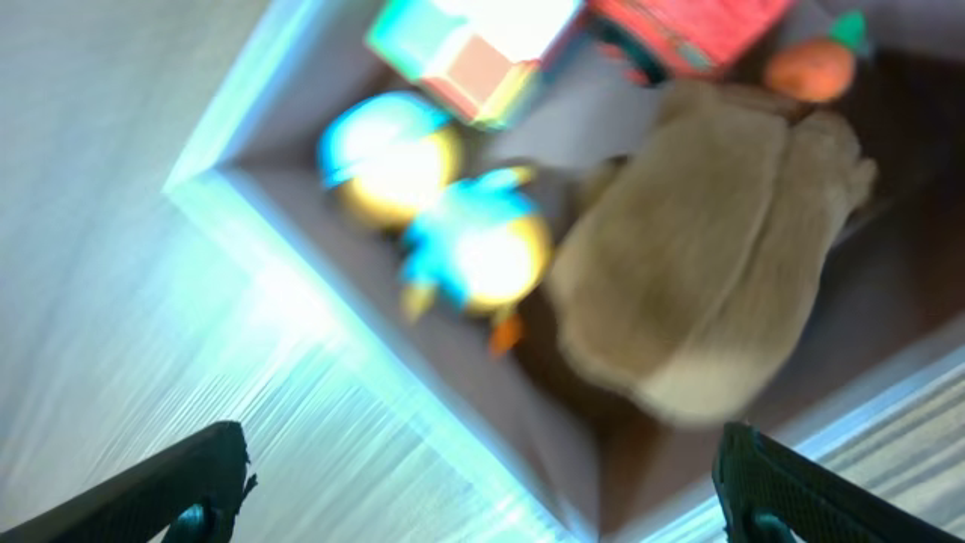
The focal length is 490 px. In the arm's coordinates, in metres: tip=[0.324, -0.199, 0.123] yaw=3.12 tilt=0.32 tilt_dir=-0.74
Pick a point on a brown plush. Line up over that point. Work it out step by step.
Brown plush: at (682, 281)
Going straight down, the gripper lands at: (552, 280)
Offset right in the image ≈ 0.043 m
Offset up in the image ≈ 0.022 m
Image right, in the arm's axes = (cos(yaw), sin(yaw)) = (cos(3.12), sin(3.12)) = (-1.000, 0.022)
Image up, in the arm's axes = (-sin(yaw), cos(yaw)) = (-0.022, -1.000)
Move = offset right × image right + offset up × image up = 0.043 × (-1.000, 0.022) + 0.022 × (-0.022, -1.000) = (-0.043, -0.021) m
Target = tip + move = (0.324, -0.199) + (-0.043, -0.021) = (0.281, -0.220) m
Distance to move = √((-0.043)² + (-0.021)²) = 0.048 m
Lined up before moving (within 0.02 m)? 0.048 ≥ 0.02, so no
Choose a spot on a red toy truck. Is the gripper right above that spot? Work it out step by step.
Red toy truck: at (695, 30)
Going straight down, the gripper lands at: (552, 280)
Offset right in the image ≈ 0.040 m
Offset up in the image ≈ 0.087 m
Image right, in the arm's axes = (cos(yaw), sin(yaw)) = (cos(3.12), sin(3.12)) = (-1.000, 0.022)
Image up, in the arm's axes = (-sin(yaw), cos(yaw)) = (-0.022, -1.000)
Move = offset right × image right + offset up × image up = 0.040 × (-1.000, 0.022) + 0.087 × (-0.022, -1.000) = (-0.042, -0.086) m
Target = tip + move = (0.324, -0.199) + (-0.042, -0.086) = (0.282, -0.285) m
Distance to move = √((-0.042)² + (-0.086)²) = 0.096 m
Lined up (within 0.02 m)? 0.096 ≥ 0.02, so no
